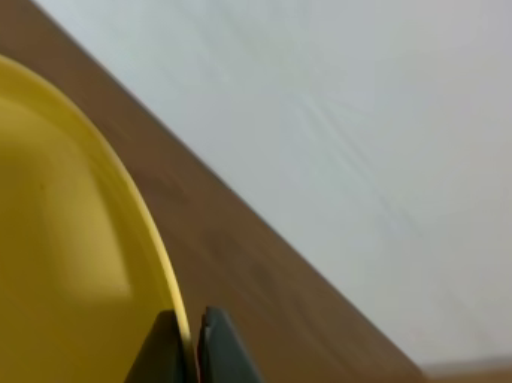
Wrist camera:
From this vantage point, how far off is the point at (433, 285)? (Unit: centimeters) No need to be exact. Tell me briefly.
In this image, the depth of the point at (433, 285) is roughly 73 cm.
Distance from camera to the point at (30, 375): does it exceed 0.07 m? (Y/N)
Y
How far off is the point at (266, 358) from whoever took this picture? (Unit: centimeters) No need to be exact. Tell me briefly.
The depth of the point at (266, 358) is 55 cm.
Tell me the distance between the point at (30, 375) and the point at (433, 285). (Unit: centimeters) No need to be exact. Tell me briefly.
The point at (433, 285) lies at a distance from the point at (30, 375) of about 69 cm.
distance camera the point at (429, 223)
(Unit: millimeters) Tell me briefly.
The point at (429, 223) has a depth from the camera of 631 mm.
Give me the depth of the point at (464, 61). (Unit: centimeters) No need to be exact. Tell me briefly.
The point at (464, 61) appears at a camera distance of 47 cm.
